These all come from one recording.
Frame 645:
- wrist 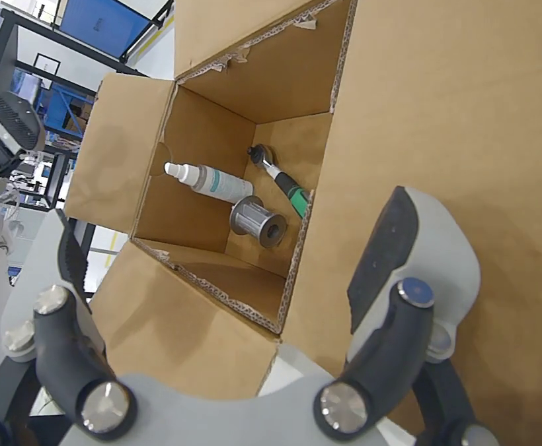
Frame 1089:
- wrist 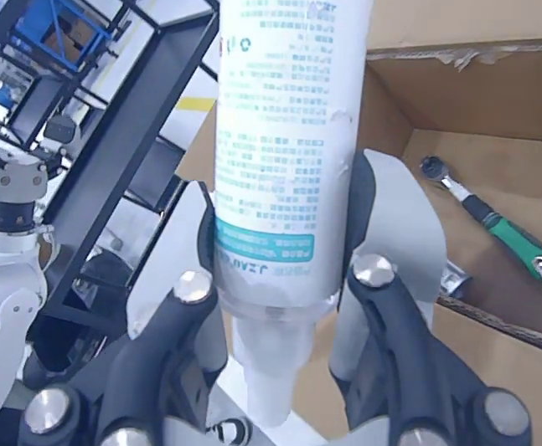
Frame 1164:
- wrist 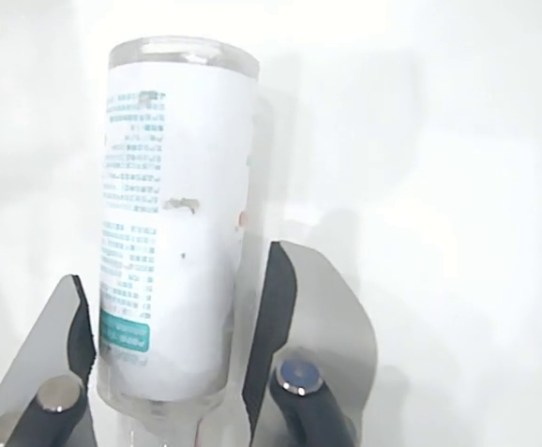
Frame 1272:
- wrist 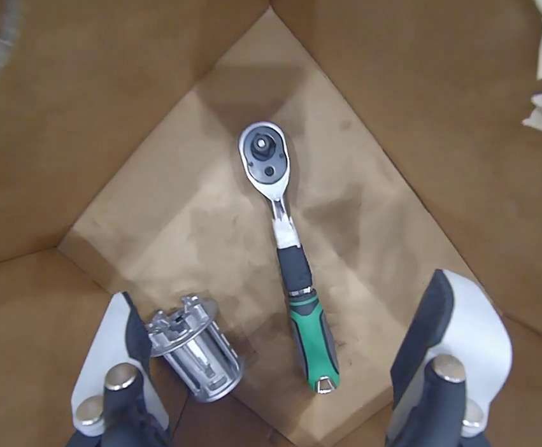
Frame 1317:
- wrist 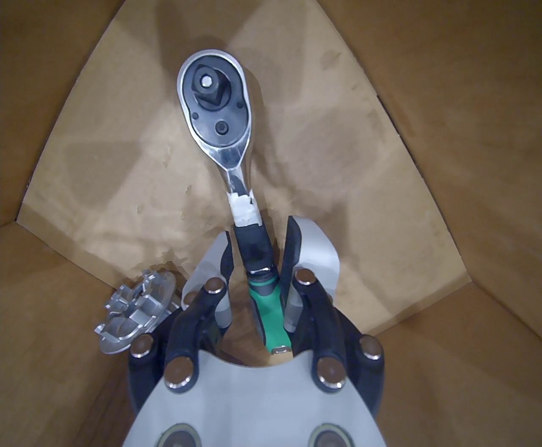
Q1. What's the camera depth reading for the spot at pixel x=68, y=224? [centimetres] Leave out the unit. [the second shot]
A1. 99.7

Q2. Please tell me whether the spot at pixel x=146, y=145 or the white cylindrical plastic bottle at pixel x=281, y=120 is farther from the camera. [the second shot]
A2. spot at pixel x=146, y=145

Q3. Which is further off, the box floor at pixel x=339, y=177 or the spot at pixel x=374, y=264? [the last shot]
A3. spot at pixel x=374, y=264

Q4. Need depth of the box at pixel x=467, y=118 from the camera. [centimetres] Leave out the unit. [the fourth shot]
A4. 12.2

